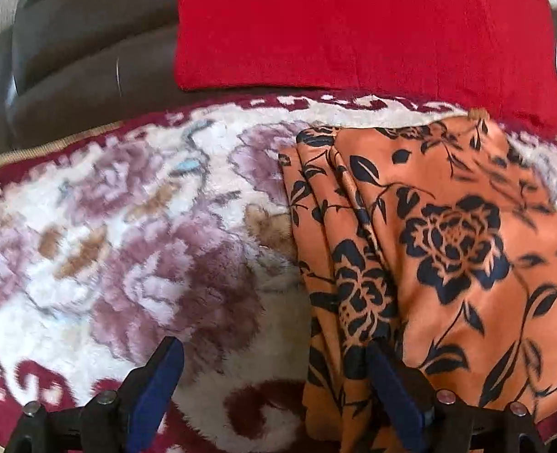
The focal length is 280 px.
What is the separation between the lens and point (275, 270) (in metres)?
0.189

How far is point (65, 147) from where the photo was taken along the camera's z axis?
1.231 feet

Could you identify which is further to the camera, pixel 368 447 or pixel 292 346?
pixel 292 346

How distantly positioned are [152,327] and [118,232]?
10.5cm

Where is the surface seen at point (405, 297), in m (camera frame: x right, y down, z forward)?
(0.062, 0.033, 0.122)

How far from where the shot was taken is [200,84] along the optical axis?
38.4cm

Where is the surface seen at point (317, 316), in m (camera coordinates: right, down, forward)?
(0.020, 0.046, 0.139)

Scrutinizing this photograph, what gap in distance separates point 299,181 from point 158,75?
335 mm

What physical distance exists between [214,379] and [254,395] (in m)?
0.026

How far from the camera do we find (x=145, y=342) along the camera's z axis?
0.164 metres

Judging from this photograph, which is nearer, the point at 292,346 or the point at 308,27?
the point at 292,346

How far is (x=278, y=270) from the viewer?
0.620 ft

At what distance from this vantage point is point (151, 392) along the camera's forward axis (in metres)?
0.071

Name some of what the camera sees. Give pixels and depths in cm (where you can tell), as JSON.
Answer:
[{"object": "red cushion", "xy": [355, 24]}, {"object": "plush floral blanket", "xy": [113, 234], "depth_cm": 22.6}]

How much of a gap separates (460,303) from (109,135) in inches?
17.99

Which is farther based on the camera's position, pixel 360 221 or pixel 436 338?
pixel 360 221

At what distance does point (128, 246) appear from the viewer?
0.215 meters

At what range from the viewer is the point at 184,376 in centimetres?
14.7
